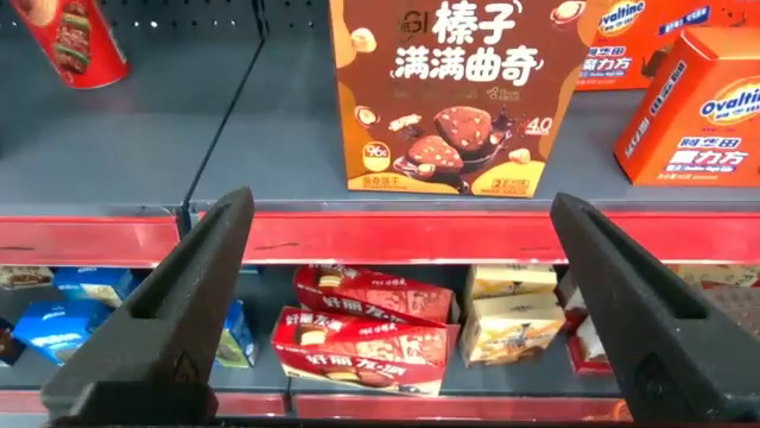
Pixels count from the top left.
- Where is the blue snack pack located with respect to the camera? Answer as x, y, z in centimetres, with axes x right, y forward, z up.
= (-43.8, 52.8, -15.4)
